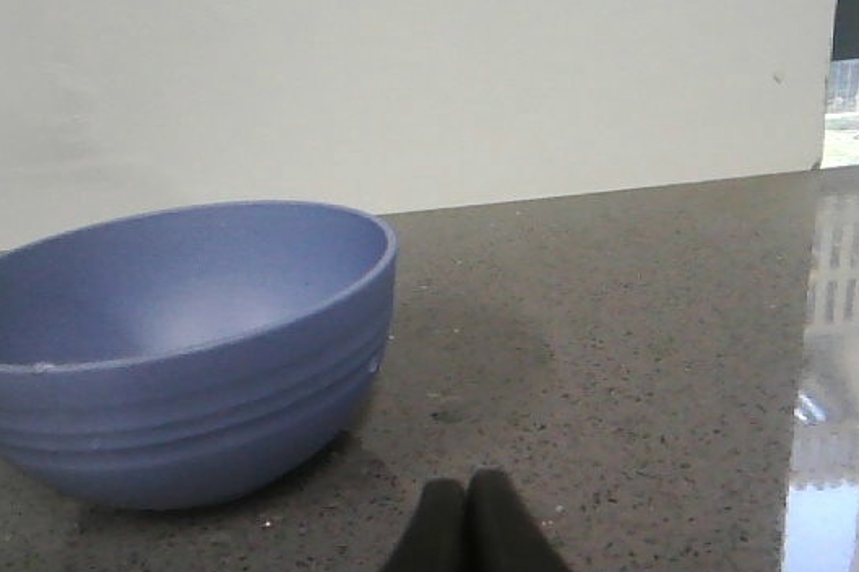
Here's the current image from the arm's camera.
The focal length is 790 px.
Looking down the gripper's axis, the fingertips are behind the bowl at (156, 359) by 3.3 inches.
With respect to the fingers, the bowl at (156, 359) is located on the left.
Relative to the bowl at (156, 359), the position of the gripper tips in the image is lower.
